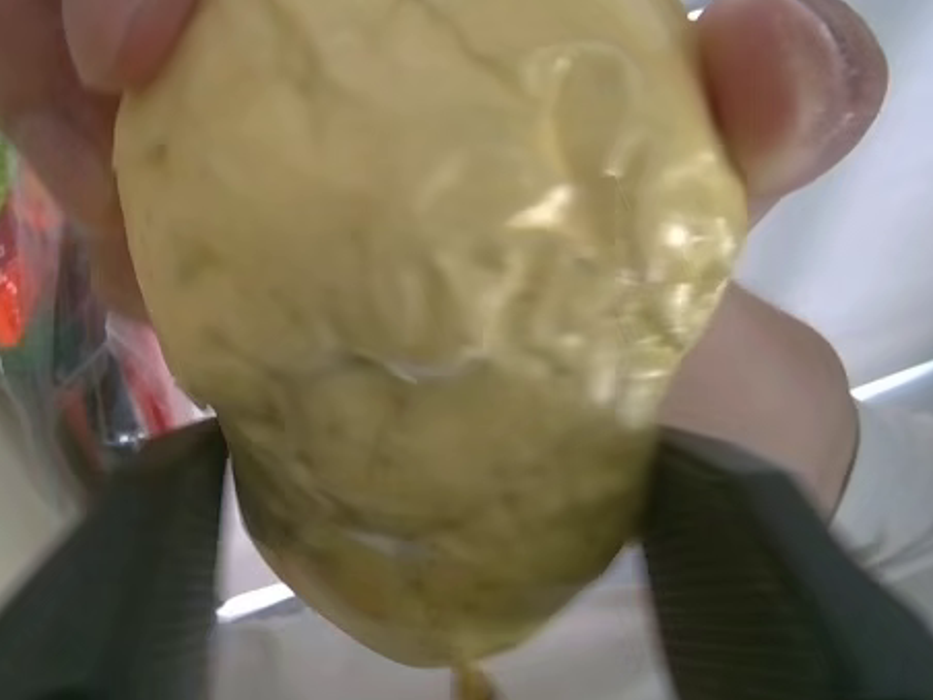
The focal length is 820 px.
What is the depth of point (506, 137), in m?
0.068
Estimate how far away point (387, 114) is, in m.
0.068
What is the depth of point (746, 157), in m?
0.077
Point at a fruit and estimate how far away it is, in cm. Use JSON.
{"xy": [413, 273], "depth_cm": 6.8}
